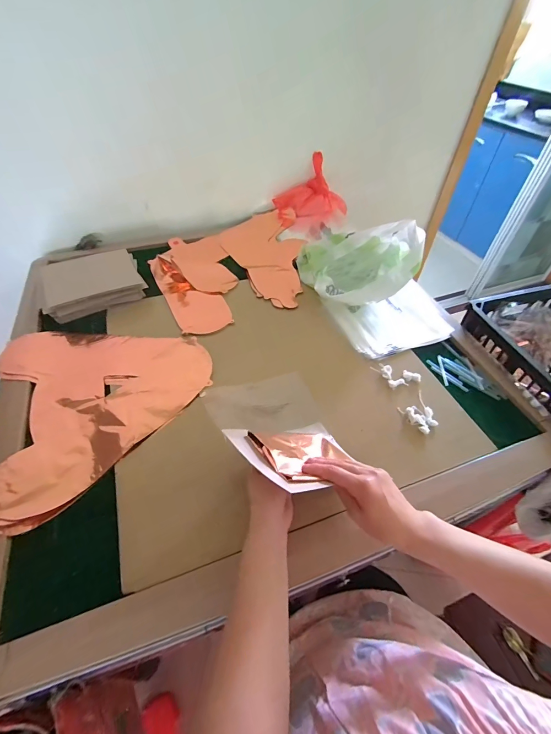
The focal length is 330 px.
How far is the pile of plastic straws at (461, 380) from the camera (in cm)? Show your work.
Endpoints: (427, 360), (503, 398)
Physical size ≈ 16.7 cm
Size in pixels = √((503 - 427)² + (398 - 360)²) = 85 px
Distance = focal length · physical size / size in pixels = 330 · 16.7 / 85 = 64.8 cm
